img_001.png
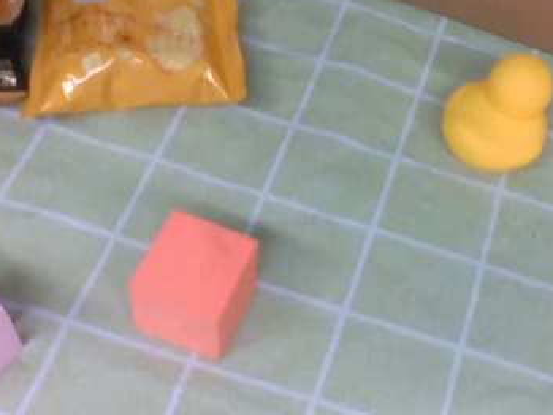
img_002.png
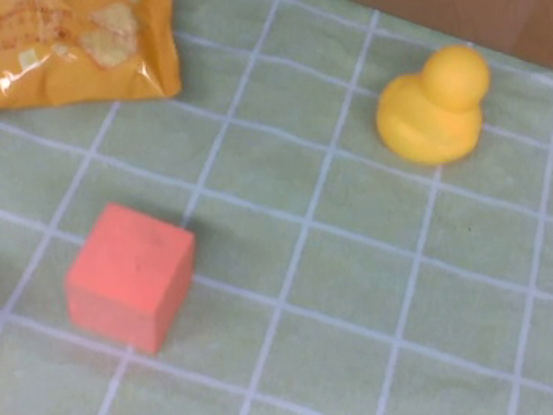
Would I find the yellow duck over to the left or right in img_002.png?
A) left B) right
B) right
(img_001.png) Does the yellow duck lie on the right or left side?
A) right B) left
A) right
